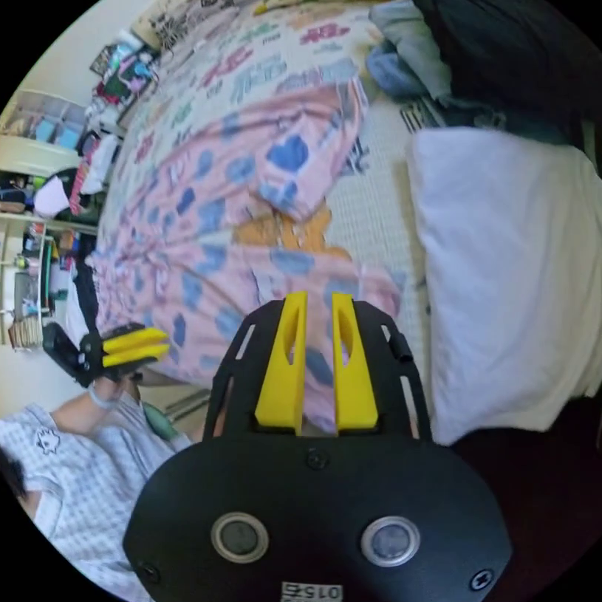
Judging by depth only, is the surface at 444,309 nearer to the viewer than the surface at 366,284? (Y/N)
Y
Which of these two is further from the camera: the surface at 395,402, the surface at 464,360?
the surface at 464,360
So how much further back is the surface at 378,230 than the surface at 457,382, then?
around 5.0 cm
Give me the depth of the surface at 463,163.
around 12.9 cm
